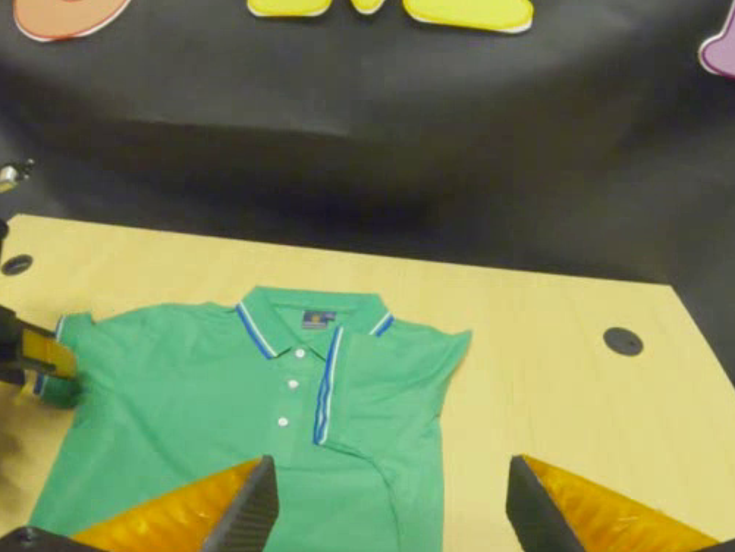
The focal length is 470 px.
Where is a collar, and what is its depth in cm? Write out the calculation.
Location: (360, 309)
Edges: (240, 321), (383, 330)
Span in the image = √((383 − 240)² + (330 − 321)²) = 143 px
Real span ≈ 16.1 cm
Distance = focal length × real span / span in the image = 470 × 16.1 / 143 = 52.9 cm
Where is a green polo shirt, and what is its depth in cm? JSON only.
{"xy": [295, 375], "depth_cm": 44.4}
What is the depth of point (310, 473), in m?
0.343
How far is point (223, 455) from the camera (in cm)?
34.3
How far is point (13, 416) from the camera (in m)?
0.320
